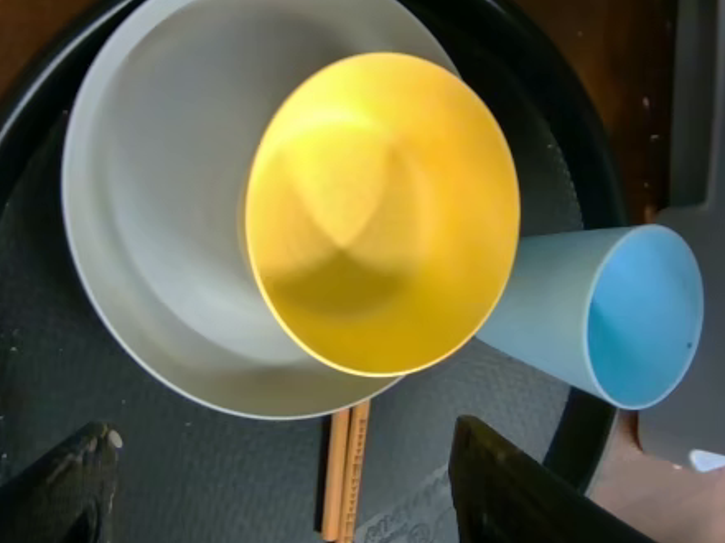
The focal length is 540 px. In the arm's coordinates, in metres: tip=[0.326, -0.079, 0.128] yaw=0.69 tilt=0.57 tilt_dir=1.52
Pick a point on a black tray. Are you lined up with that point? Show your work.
Black tray: pixel (32, 372)
Going straight down, the gripper lands at: (159, 330)
Offset right in the image: about -0.047 m
Offset up in the image: about -0.016 m
Image right, in the arm's axes = (cos(yaw), sin(yaw)) = (cos(0.69), sin(0.69)) = (0.771, 0.637)
Image up, in the arm's axes = (-sin(yaw), cos(yaw)) = (-0.637, 0.771)
Move = offset right * image right + offset up * image up = -0.047 * (0.771, 0.637) + (-0.016) * (-0.637, 0.771) = (-0.026, -0.042) m
Target = tip + move = (0.326, -0.079) + (-0.026, -0.042) = (0.300, -0.121) m
Distance to move = sqrt((-0.026)^2 + (-0.042)^2) = 0.049 m
Lined up (within 0.02 m)? 0.049 >= 0.02, so no
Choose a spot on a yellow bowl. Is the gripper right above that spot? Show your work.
Yellow bowl: pixel (383, 208)
Going straight down, the gripper lands at: (159, 330)
Offset right in the image: about 0.102 m
Offset up in the image: about 0.050 m
Image right, in the arm's axes = (cos(yaw), sin(yaw)) = (cos(0.69), sin(0.69)) = (0.771, 0.637)
Image up, in the arm's axes = (-sin(yaw), cos(yaw)) = (-0.637, 0.771)
Move = offset right * image right + offset up * image up = 0.102 * (0.771, 0.637) + 0.050 * (-0.637, 0.771) = (0.047, 0.104) m
Target = tip + move = (0.326, -0.079) + (0.047, 0.104) = (0.373, 0.025) m
Distance to move = sqrt(0.047^2 + 0.104^2) = 0.114 m
Lined up (within 0.02 m)? 0.114 >= 0.02, so no
